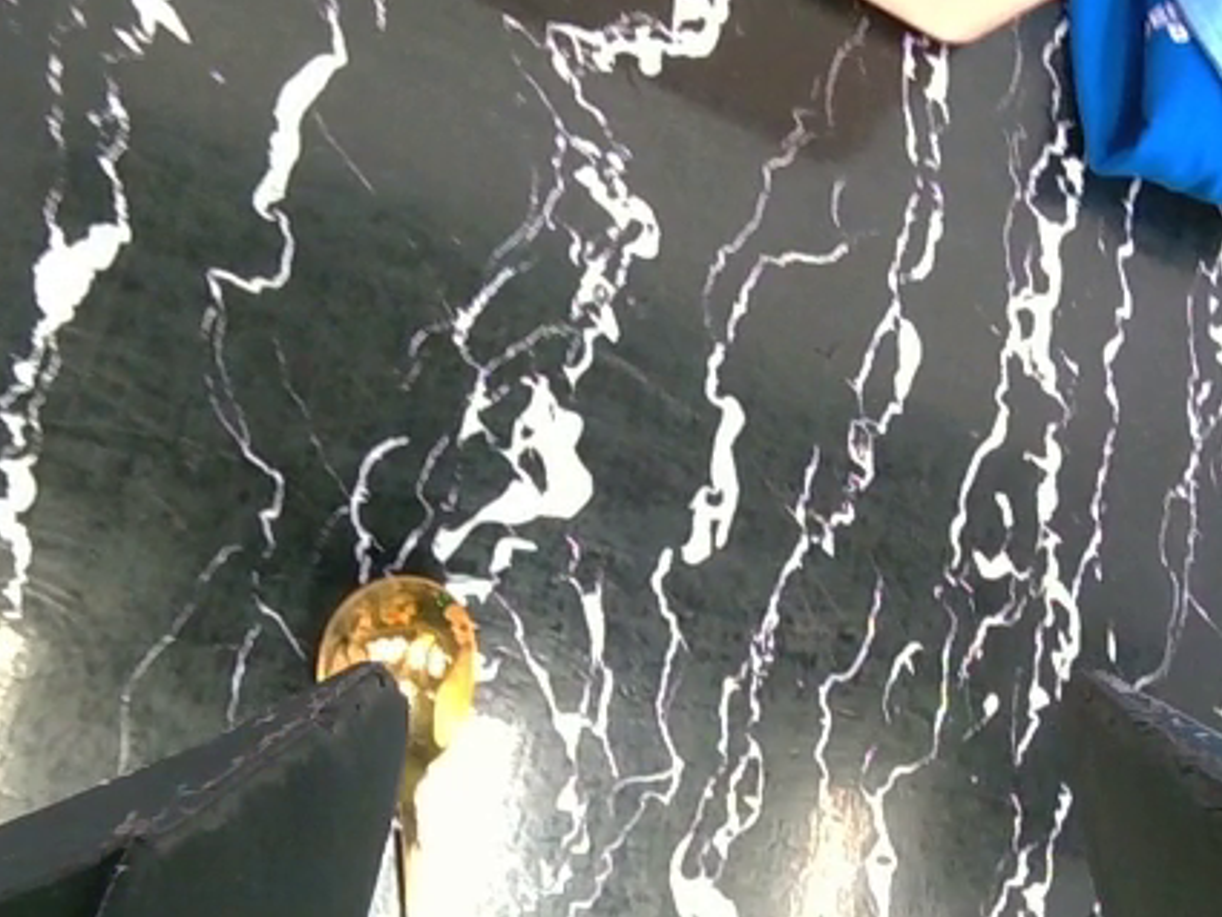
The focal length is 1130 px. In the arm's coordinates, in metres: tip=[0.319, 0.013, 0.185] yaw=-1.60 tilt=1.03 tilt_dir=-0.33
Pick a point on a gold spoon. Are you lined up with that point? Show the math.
Gold spoon: at (401, 625)
Where the gripper would land, going straight down: (473, 670)
Error right in the picture ~ -0.019 m
Error up in the picture ~ 0.011 m
Picture right, in the arm's axes = (cos(yaw), sin(yaw)) = (cos(-1.60), sin(-1.60)) = (-0.029, -1.000)
Picture up, in the arm's axes = (-sin(yaw), cos(yaw)) = (1.000, -0.029)
Move = error right * picture right + error up * picture up = -0.019 * (-0.029, -1.000) + 0.011 * (1.000, -0.029) = (0.012, 0.019) m
Target = tip + move = (0.319, 0.013) + (0.012, 0.019) = (0.331, 0.032) m
Distance to move = sqrt(0.012**2 + 0.019**2) = 0.022 m
Lined up (within 0.02 m)? 0.022 >= 0.02, so no
